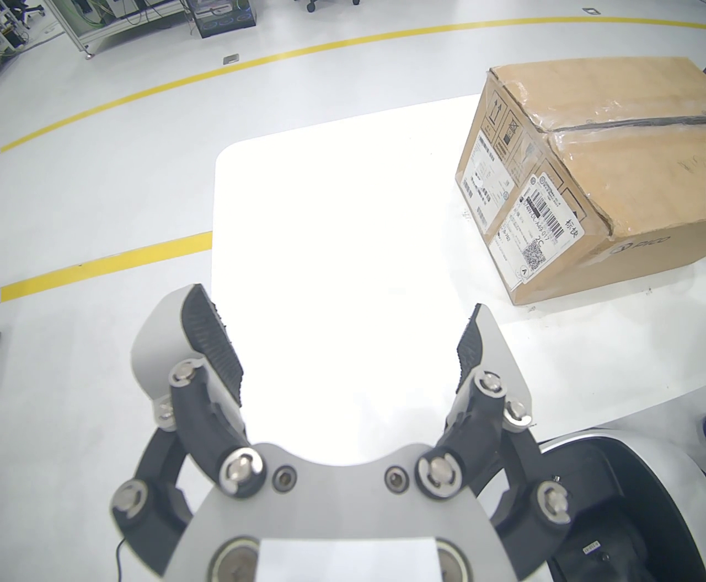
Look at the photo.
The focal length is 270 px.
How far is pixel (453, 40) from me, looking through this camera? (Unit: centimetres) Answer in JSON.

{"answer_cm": 169.4}

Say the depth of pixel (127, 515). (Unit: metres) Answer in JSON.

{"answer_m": 0.061}

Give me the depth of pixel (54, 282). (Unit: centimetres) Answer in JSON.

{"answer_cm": 120.7}

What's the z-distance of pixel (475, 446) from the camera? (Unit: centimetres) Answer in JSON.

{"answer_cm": 6.9}

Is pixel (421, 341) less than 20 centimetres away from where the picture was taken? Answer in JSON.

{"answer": false}

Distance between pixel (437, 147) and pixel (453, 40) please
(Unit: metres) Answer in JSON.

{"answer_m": 2.029}

